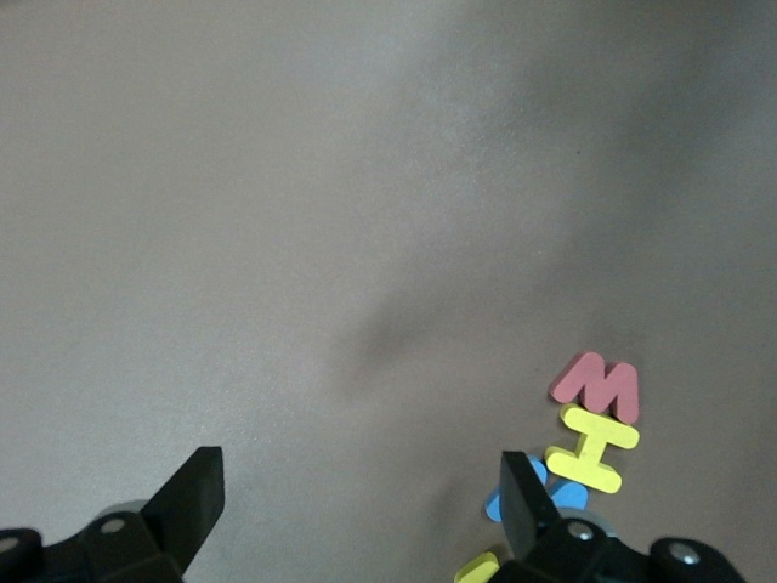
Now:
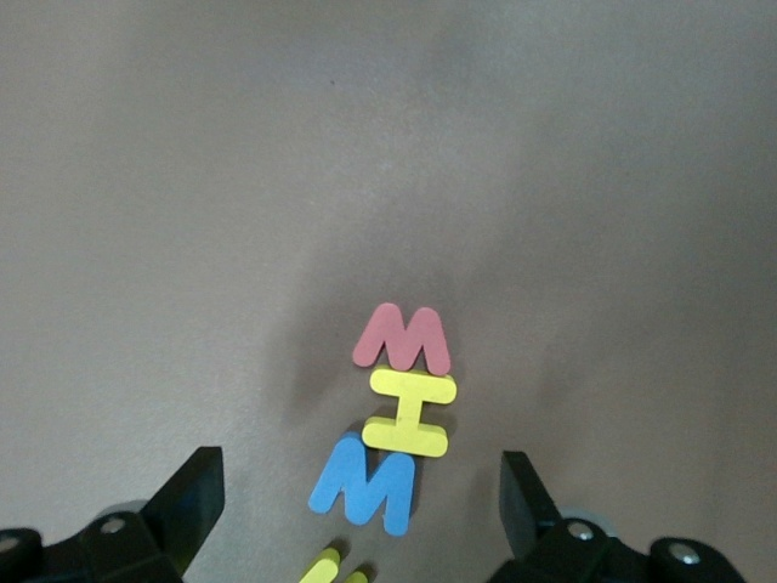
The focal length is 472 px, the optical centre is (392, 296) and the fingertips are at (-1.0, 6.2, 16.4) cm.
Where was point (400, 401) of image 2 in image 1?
[587, 438]
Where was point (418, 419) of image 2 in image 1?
[600, 457]
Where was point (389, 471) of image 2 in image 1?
[564, 497]
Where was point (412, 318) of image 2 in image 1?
[612, 370]
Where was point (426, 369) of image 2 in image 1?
[614, 416]
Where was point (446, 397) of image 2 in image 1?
[628, 443]
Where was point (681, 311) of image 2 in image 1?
out of view
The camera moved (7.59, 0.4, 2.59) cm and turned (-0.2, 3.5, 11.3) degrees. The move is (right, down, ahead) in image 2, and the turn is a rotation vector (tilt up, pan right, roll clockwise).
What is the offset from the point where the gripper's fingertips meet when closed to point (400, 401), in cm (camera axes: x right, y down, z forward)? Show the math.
In image 1: (587, 438)
Lens distortion: small
Corrected for the turn = (587, 438) rotated by (0.2, -3.5, -11.3) degrees = (577, 396)
Disparity in x = 577 - 400 = 177 px
Pixels from centre = 577 - 392 = 185 px
Depth = (focal length * move right - pixels from centre * move ahead) / disparity = (472 * 7.59 - 185 * 2.59) / 177 = (3582.48 - 479.15) / 177 = 3103.33 / 177 = 17.5 cm
Right of the camera = (x - centre x) * depth / focal length = (400 - 392) * 17.5 / 472 = 0.3 cm
Down from the camera = (y - centre y) * depth / focal length = (401 - 296) * 17.5 / 472 = 3.9 cm
Offset = (right, down, depth) - fingertips = (0.3, 3.9, 17.5) - (-1.0, 6.2, 16.4) = (1.3, -2.3, 1.1) cm
If I closed now, would that point be between the fingertips? no
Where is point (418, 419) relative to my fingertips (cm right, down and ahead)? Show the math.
In image 1: (600, 457)
Lens distortion: small
Corrected for the turn = (600, 457) rotated by (0.2, -3.5, -11.3) degrees = (593, 411)
Disparity in x = 593 - 418 = 175 px
Pixels from centre = 593 - 392 = 201 px
Depth = (focal length * move right - pixels from centre * move ahead) / disparity = (472 * 7.59 - 201 * 2.59) / 175 = (3582.48 - 520.59) / 175 = 3061.89 / 175 = 17.5 cm
Right of the camera = (x - centre x) * depth / focal length = (418 - 392) * 17.5 / 472 = 1.0 cm
Down from the camera = (y - centre y) * depth / focal length = (419 - 296) * 17.5 / 472 = 4.6 cm
Offset = (right, down, depth) - fingertips = (1.0, 4.6, 17.5) - (-1.0, 6.2, 16.4) = (2.0, -1.6, 1.1) cm
If I closed now, would that point be between the fingertips? maybe
